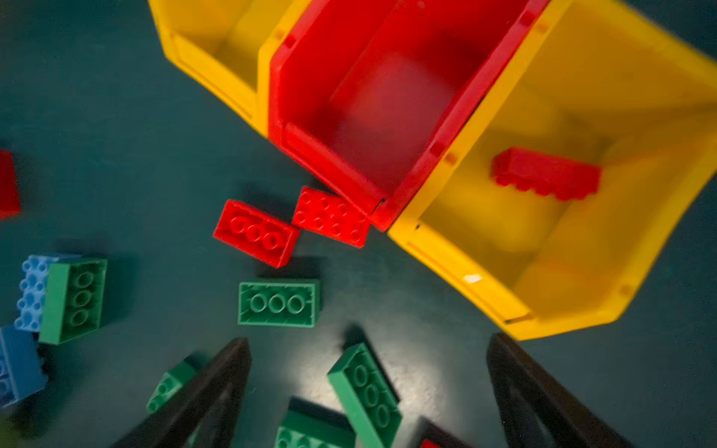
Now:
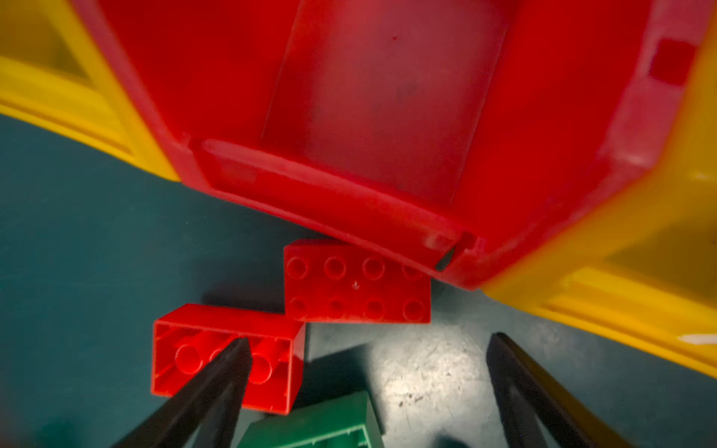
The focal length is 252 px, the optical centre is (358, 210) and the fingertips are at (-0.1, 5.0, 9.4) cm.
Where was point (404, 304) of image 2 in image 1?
[351, 232]
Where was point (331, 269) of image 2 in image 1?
[321, 204]
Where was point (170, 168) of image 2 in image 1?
[267, 130]
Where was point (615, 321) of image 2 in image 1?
[437, 260]
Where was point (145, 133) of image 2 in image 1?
[265, 113]
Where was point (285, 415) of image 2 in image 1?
[276, 268]
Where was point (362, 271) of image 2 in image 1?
[336, 210]
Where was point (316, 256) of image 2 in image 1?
[316, 195]
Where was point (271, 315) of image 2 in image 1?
[283, 221]
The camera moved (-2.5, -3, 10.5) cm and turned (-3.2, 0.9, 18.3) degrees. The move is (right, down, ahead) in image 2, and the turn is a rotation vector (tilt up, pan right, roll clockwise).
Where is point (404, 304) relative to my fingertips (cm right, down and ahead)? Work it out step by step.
Same point in image 1: (351, 232)
Lens distortion: small
Without the rotation = (351, 232) rotated by (3.2, -0.9, -18.3) degrees = (352, 220)
Shift in y = 220 − 304 = -84 px
Pixels from centre = 220 − 210 = 10 px
Depth = (focal length × move down − pixels from centre × move ahead) ÷ shift = (252 × (-3) − 10 × 10.5) ÷ (-84) = (-756 − 105) ÷ (-84) = -861 ÷ (-84) = 10.2 cm
Right of the camera ≈ 1.9 cm
Down from the camera ≈ 3.6 cm
From the fingertips = (right, down, depth) − fingertips = (1.9, 3.6, 10.2) − (-0.1, 5.0, 9.4) = (2.0, -1.4, 0.8) cm
Is that point where the fingertips would close? maybe
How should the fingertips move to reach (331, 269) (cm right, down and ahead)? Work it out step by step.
Same point in image 1: (321, 204)
Lens distortion: small
Without the rotation = (321, 204) rotated by (3.2, -0.9, -18.3) degrees = (315, 203)
Shift in y = 203 − 269 = -66 px
Pixels from centre = 203 − 210 = -7 px
Depth = (focal length × move down − pixels from centre × move ahead) ÷ shift = (252 × (-3) − (-7) × 10.5) ÷ (-66) = (-756 − (-73.5)) ÷ (-66) = -682.5 ÷ (-66) = 10.3 cm
Right of the camera = (x − centre x) × depth ÷ focal length = (331 − 358) × 10.3 ÷ 252 = -1.1 cm
Down from the camera = (y − centre y) × depth ÷ focal length = (269 − 210) × 10.3 ÷ 252 = 2.4 cm
From the fingertips = (right, down, depth) − fingertips = (-1.1, 2.4, 10.3) − (-0.1, 5.0, 9.4) = (-1.0, -2.6, 0.9) cm
Is that point where the fingertips would close? no
